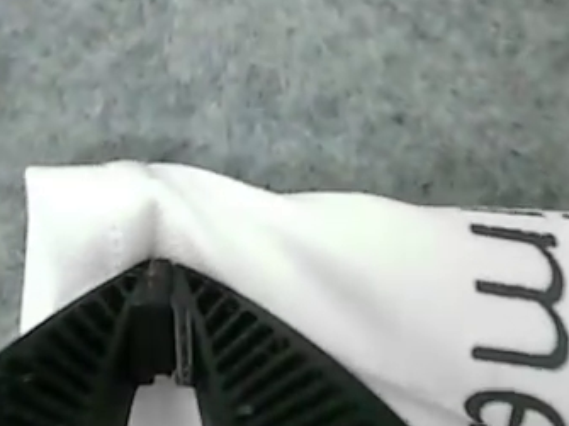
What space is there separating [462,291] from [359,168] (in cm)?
2.4

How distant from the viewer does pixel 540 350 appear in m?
0.12

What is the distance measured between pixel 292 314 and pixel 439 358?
0.02m

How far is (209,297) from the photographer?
114 mm

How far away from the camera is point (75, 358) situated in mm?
100

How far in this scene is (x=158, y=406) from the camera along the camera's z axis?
4.78 inches

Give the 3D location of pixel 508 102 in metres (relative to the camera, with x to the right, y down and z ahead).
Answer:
(0.035, -0.018, 0.127)

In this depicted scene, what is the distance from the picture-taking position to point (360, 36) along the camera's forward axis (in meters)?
0.12

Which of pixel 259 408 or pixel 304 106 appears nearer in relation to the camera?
pixel 259 408

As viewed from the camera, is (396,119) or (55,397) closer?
(55,397)

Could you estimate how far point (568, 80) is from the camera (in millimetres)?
127

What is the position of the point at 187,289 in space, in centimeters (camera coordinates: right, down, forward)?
(-1.4, 1.1, 11.3)

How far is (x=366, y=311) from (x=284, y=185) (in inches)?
0.90

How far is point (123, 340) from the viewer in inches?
4.12

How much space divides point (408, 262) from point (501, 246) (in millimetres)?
14

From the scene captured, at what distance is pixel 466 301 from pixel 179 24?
6.1 centimetres

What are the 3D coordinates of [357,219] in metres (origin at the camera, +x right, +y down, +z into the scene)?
(0.011, 0.001, 0.120)

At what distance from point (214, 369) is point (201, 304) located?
0.60 inches

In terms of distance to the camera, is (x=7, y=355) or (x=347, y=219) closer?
(x=7, y=355)

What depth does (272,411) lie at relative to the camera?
92mm

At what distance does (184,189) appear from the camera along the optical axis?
0.392ft
